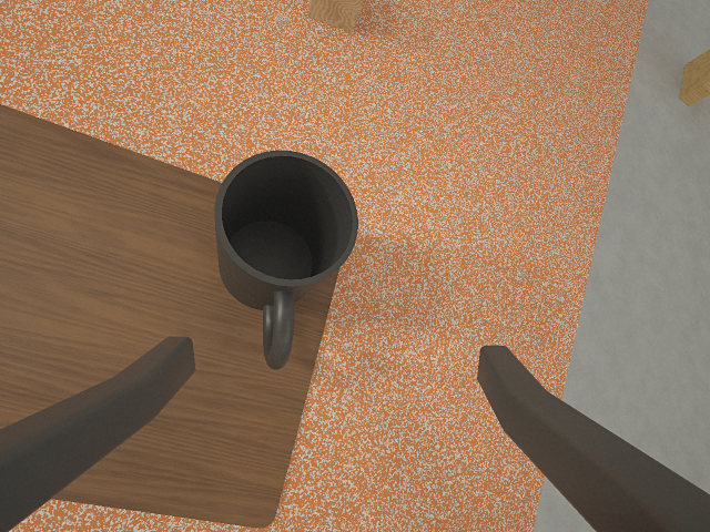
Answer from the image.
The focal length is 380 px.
the mug near (282, 237) observed depth = 27 centimetres
depth reading for the point at (511, 130) = 37 centimetres
the point at (501, 30) camera distance = 39 centimetres
range to the point at (24, 225) = 22 centimetres
more remote of the point at (302, 386) and the point at (479, 410) = the point at (479, 410)
the point at (320, 94) camera range = 31 centimetres
